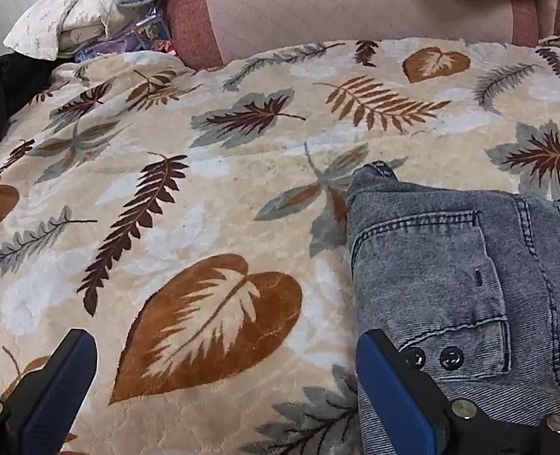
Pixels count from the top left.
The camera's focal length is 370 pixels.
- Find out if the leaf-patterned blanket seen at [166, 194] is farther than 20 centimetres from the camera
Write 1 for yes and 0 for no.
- 1
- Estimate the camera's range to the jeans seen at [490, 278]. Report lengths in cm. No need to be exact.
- 21 centimetres.
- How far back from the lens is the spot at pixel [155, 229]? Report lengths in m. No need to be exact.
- 0.35 metres.
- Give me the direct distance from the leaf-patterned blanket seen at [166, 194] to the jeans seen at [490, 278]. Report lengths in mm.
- 327 millimetres.
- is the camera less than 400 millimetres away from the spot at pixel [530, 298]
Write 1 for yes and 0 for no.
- 1
